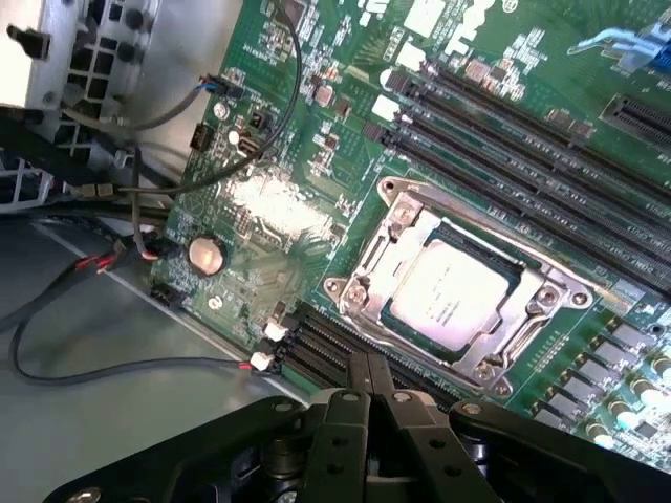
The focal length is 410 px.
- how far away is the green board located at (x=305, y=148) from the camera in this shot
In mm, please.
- 192 mm
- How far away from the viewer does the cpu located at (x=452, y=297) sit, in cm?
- 18.3 cm
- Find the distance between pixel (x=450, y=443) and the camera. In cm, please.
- 8.5 cm
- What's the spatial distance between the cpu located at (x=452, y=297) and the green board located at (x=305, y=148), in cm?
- 9.5 cm
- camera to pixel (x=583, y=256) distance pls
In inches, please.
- 6.6 in
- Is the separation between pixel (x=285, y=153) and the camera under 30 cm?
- Yes
